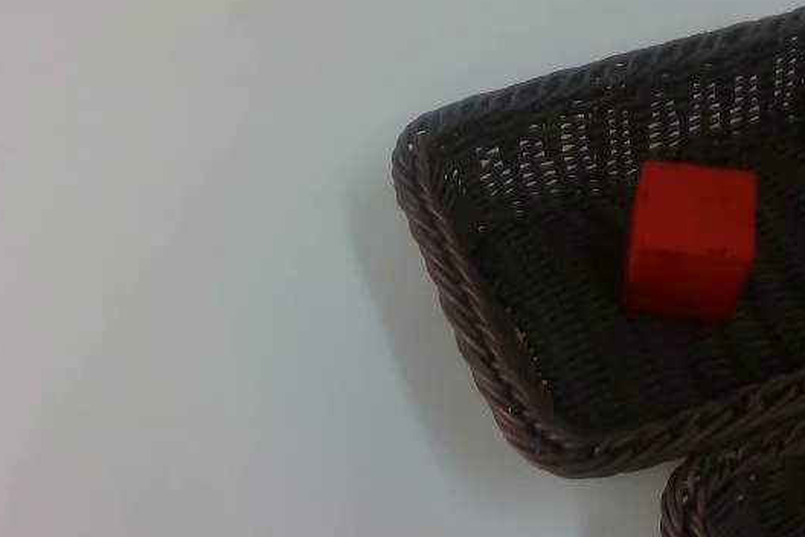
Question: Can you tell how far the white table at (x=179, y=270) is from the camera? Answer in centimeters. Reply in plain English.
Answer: The depth is 46.5 centimeters.

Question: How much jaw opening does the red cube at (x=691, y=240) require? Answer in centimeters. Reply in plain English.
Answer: Maybe 5.1 centimeters.

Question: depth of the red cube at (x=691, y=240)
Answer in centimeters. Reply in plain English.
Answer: Estimated at 39.5 centimeters.

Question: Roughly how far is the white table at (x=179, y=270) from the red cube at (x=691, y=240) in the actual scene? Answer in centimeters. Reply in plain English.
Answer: About 24.8 centimeters apart.

